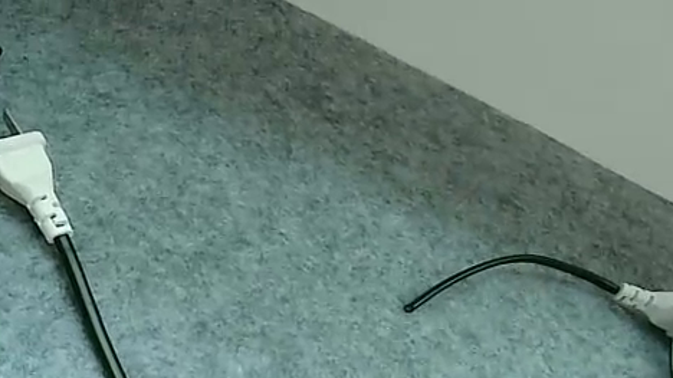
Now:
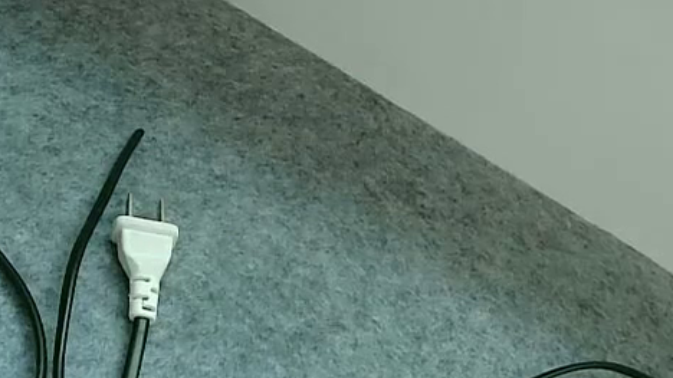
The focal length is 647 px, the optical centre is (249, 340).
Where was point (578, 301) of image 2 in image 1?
[498, 196]
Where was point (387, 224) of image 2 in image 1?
[292, 133]
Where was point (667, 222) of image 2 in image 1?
[585, 106]
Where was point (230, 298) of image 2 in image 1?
[121, 221]
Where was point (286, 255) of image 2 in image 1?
[182, 172]
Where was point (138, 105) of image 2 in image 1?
[6, 24]
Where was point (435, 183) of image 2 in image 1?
[341, 86]
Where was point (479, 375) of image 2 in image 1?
[395, 280]
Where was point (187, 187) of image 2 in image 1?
[67, 108]
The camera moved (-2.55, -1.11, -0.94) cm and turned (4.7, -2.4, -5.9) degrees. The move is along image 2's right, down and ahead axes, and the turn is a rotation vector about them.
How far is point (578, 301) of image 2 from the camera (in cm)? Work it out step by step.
Match in image 1: (498, 196)
Lens distortion: small
With the camera's turn undone = (498, 196) rotated by (-4.7, 2.4, 5.9) degrees = (537, 276)
Shift in x = 537 − 578 = -41 px
Pixels from centre = 537 − 249 = 288 px
Depth = (focal length × move right − pixels from centre × move ahead) / shift = (647 × (-2.55) − 288 × (-0.94)) / (-41) = (-1649.85 − (-270.72)) / (-41) = -1379.13 / (-41) = 33.6 cm
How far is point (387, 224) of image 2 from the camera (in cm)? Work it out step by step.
Match in image 1: (292, 133)
Lens distortion: small
With the camera's turn undone = (292, 133) rotated by (-4.7, 2.4, 5.9) degrees = (336, 196)
Shift in x = 336 − 387 = -51 px
Pixels from centre = 336 − 249 = 87 px
Depth = (focal length × move right − pixels from centre × move ahead) / shift = (647 × (-2.55) − 87 × (-0.94)) / (-51) = (-1649.85 − (-81.78)) / (-51) = -1568.07 / (-51) = 30.7 cm
